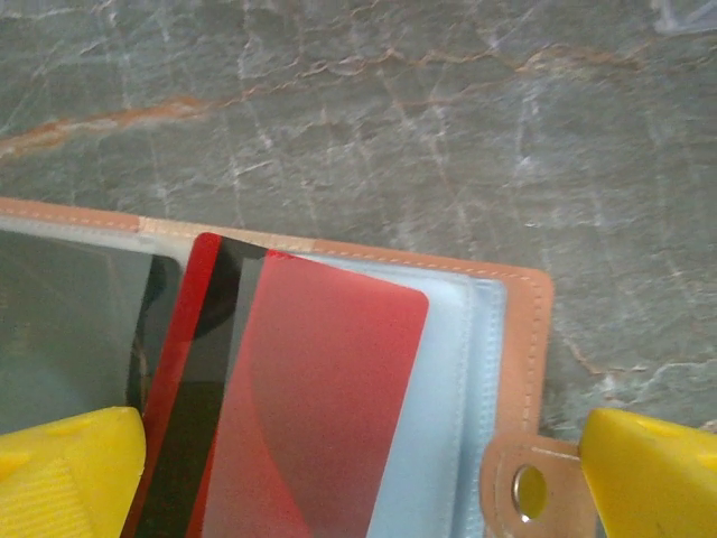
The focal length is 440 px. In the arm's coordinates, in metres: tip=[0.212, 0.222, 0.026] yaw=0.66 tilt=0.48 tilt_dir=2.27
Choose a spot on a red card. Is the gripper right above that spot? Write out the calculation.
Red card: pixel (314, 404)
Going straight down, the gripper lands at: (364, 427)
Offset right in the image ≈ -0.010 m
Offset up in the image ≈ 0.005 m
Image right, in the arm's axes = (cos(yaw), sin(yaw)) = (cos(0.66), sin(0.66)) = (0.790, 0.613)
Image up, in the arm's axes = (-sin(yaw), cos(yaw)) = (-0.613, 0.790)
Move = offset right × image right + offset up × image up = -0.010 × (0.790, 0.613) + 0.005 × (-0.613, 0.790) = (-0.011, -0.002) m
Goal = tip + move = (0.212, 0.222) + (-0.011, -0.002) = (0.201, 0.220) m
Length of the move = √((-0.011)² + (-0.002)²) = 0.011 m
Lined up (within 0.02 m)? 0.011 < 0.02, so yes
